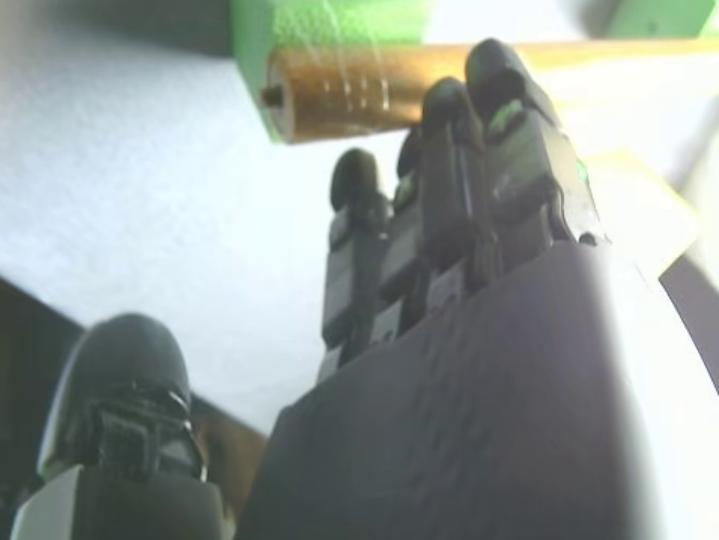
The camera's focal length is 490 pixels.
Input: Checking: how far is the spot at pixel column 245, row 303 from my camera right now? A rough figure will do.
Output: 40 cm
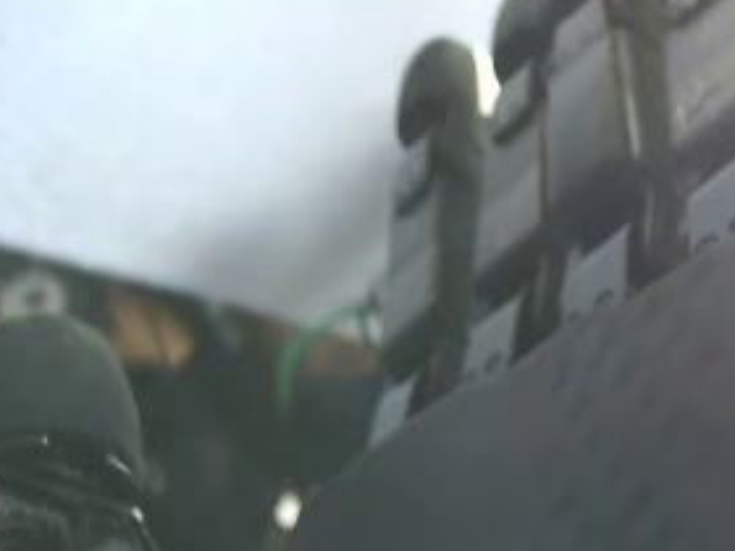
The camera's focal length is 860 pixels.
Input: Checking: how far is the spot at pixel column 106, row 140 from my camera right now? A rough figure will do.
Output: 37 cm
